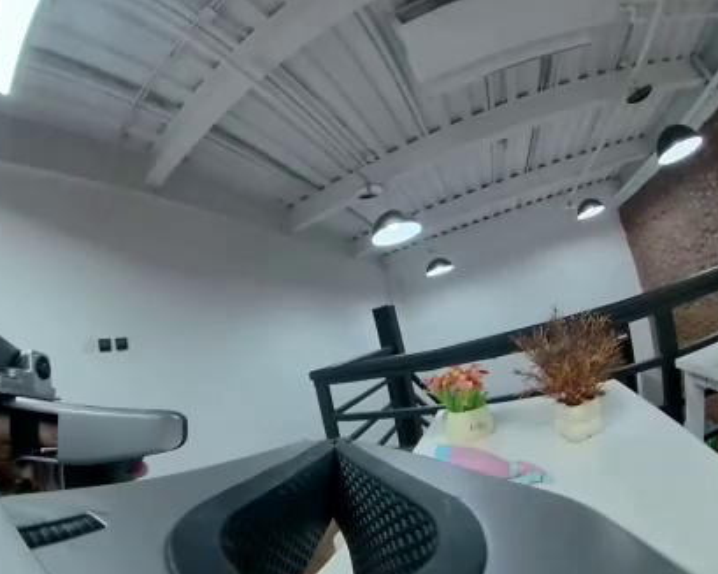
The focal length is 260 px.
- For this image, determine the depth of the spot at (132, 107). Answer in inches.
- 68.2 inches
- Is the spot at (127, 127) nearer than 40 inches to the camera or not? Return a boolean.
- false
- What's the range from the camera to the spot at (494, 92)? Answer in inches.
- 111.0 inches
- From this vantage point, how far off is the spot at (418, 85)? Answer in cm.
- 259.2 centimeters
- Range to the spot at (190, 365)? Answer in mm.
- 2423 millimeters
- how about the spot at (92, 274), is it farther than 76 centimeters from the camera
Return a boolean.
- true
